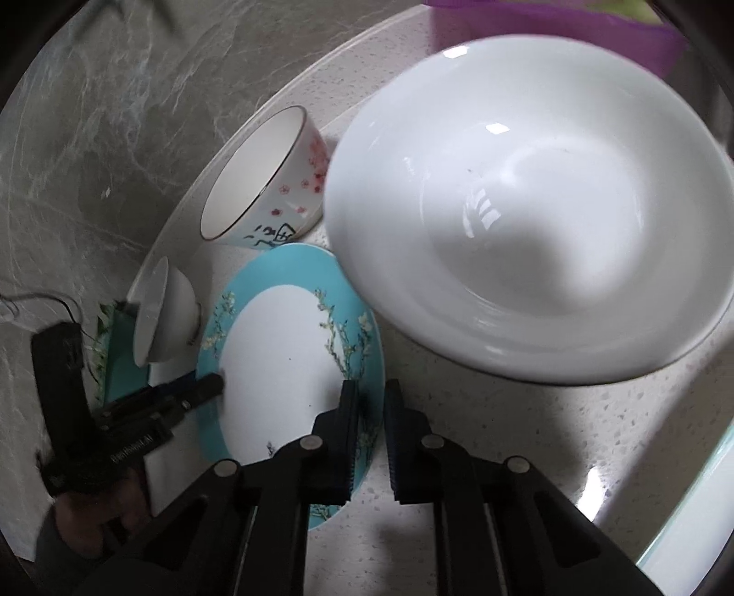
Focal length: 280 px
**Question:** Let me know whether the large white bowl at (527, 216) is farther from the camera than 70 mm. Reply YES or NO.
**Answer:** YES

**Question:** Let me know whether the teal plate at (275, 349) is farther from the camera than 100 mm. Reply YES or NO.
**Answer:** YES

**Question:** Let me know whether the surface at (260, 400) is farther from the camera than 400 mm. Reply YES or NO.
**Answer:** NO

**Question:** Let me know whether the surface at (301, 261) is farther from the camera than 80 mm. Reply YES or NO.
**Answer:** YES

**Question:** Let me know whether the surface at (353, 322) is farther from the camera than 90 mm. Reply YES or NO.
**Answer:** YES

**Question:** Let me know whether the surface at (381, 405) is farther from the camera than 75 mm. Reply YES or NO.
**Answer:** YES

